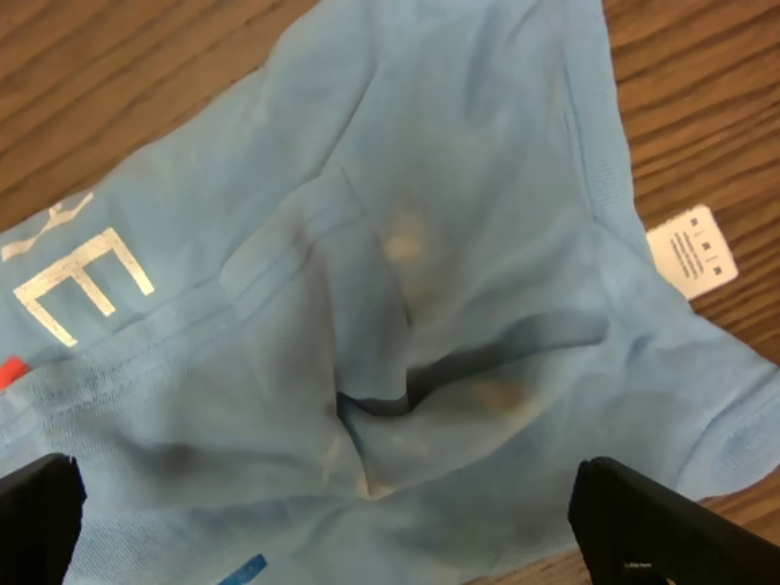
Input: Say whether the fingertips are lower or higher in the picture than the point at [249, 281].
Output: lower
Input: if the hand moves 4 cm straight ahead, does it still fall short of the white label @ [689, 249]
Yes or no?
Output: yes
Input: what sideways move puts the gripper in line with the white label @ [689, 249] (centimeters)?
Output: 11.7 cm right
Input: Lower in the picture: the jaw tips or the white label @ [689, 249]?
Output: the jaw tips
